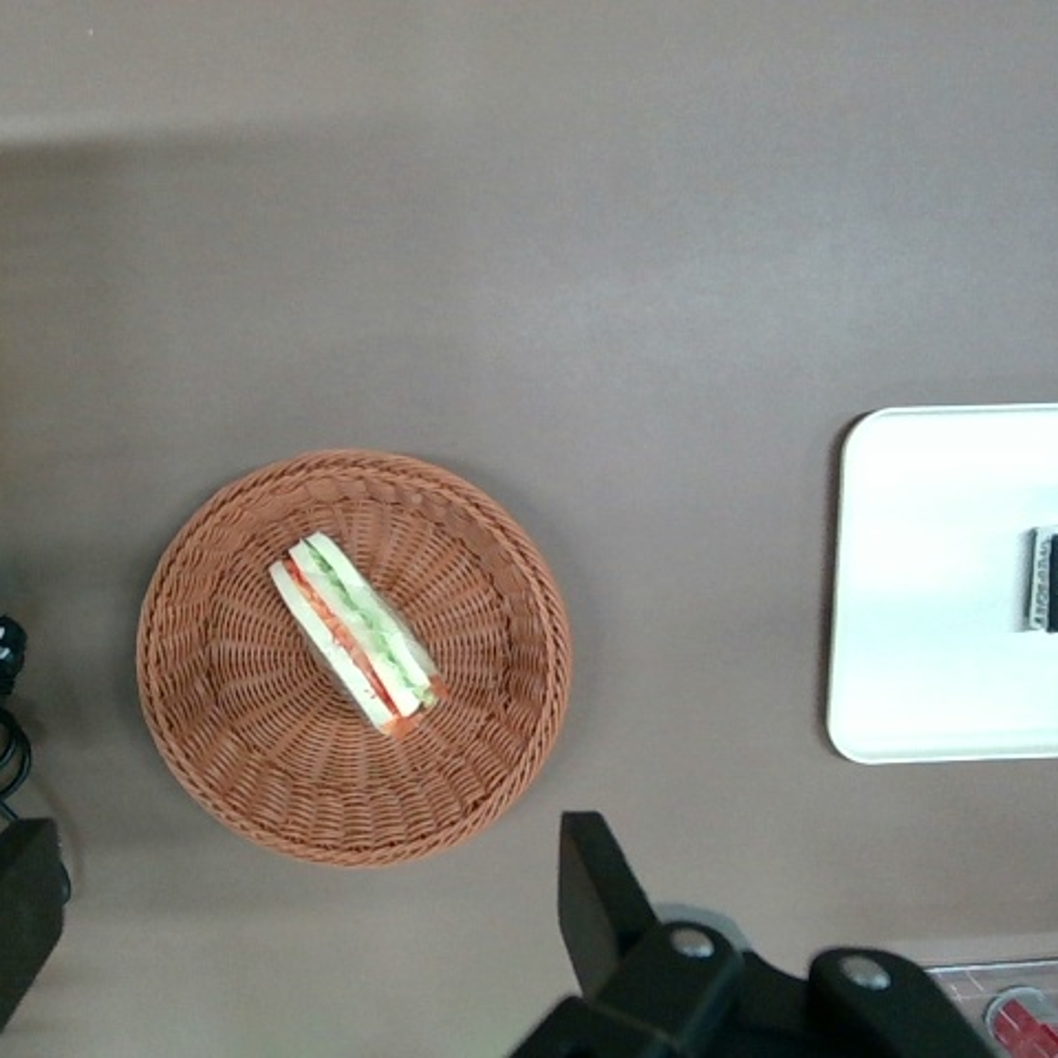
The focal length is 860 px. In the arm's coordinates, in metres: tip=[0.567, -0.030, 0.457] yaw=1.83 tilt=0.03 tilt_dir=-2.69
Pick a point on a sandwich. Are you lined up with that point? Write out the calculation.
Sandwich: at (351, 633)
Where the gripper would land: (403, 529)
Gap right in the picture ≈ -0.032 m
Gap up in the picture ≈ -0.057 m
Picture right, in the arm's axes = (cos(yaw), sin(yaw)) = (cos(1.83), sin(1.83)) = (-0.256, 0.967)
Picture up, in the arm's axes = (-sin(yaw), cos(yaw)) = (-0.967, -0.256)
Move = gap right × picture right + gap up × picture up = -0.032 × (-0.256, 0.967) + (-0.057) × (-0.967, -0.256) = (0.063, -0.016) m
Target = tip + move = (0.567, -0.030) + (0.063, -0.016) = (0.630, -0.046) m
Length of the move = √(0.063² + (-0.016)²) = 0.065 m
Lined up (within 0.02 m)? 0.065 ≥ 0.02, so no
